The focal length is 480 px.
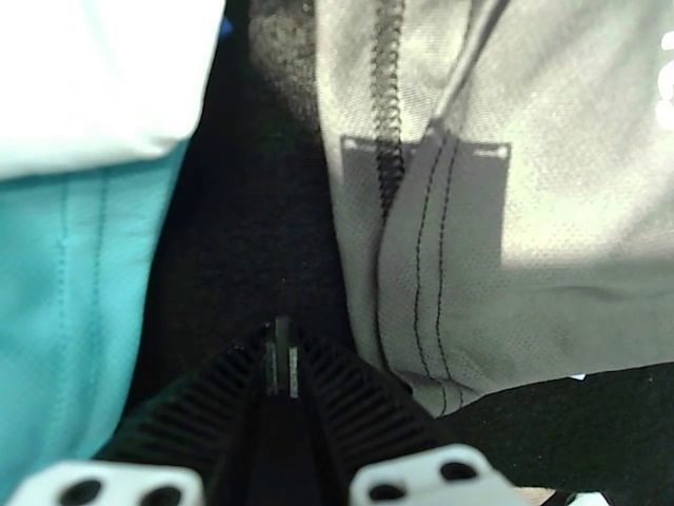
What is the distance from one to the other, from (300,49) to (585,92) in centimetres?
6.6

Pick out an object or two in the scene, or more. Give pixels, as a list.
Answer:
- teal shirt (74, 296)

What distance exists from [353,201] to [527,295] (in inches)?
2.29

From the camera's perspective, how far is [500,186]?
0.116 m

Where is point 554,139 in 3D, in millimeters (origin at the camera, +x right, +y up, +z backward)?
(54, 25, -113)

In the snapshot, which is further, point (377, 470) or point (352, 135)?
point (352, 135)

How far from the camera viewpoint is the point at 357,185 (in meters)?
0.114

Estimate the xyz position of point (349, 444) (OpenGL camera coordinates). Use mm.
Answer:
(4, -35, -84)

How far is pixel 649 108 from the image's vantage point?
113 millimetres

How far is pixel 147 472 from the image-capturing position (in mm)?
72

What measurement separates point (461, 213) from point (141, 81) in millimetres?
76

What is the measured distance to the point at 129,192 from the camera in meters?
0.100

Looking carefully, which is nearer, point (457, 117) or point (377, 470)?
point (377, 470)

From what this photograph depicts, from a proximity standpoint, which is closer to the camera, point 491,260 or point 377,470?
point 377,470

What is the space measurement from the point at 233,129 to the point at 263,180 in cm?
1.4

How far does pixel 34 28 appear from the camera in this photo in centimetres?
8.1

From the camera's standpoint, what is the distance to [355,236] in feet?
0.391

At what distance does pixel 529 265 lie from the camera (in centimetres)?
12.4
